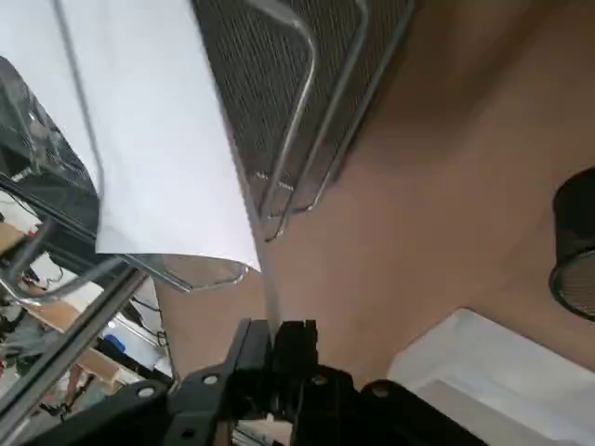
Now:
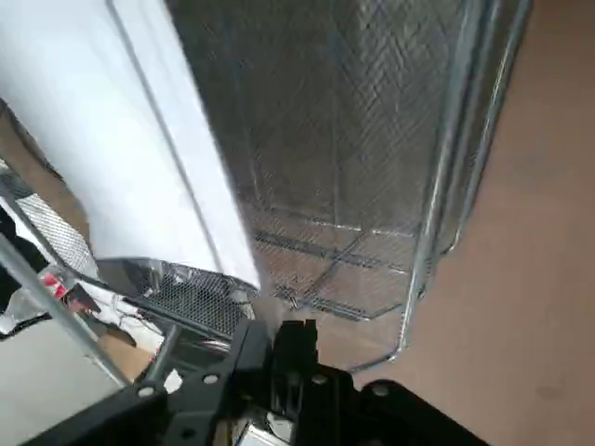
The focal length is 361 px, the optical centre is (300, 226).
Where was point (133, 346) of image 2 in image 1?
[0, 220]
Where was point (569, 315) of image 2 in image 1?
[386, 274]
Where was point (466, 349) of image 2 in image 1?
[313, 284]
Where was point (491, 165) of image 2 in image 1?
[358, 150]
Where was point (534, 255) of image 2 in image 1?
[373, 226]
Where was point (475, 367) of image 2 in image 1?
[317, 299]
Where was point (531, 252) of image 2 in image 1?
[372, 223]
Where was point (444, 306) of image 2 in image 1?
[303, 248]
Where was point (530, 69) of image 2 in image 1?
[400, 86]
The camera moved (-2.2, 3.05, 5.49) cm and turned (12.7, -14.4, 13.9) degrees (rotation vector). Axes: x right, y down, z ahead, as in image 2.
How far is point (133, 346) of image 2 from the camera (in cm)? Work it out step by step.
Match in image 1: (0, 220)
Lens distortion: small
With the camera's turn undone = (0, 220) rotated by (-12.7, 14.4, -13.9) degrees = (136, 350)
Parallax in y = 350 − 346 = 4 px, too small to triangulate
Depth ≈ 119.2 cm
